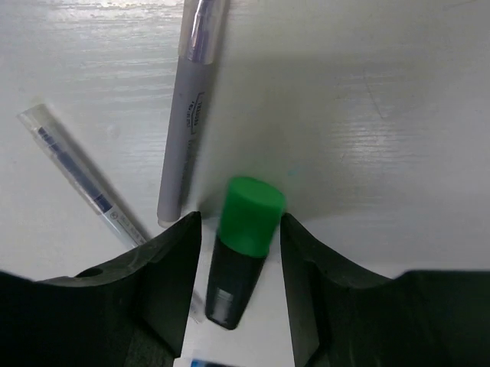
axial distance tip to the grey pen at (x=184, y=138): 0.4 inches
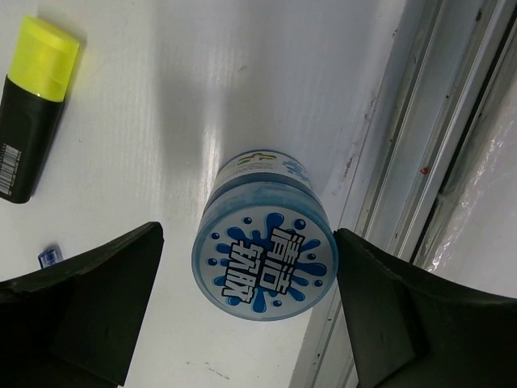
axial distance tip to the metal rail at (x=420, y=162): 2.4 inches
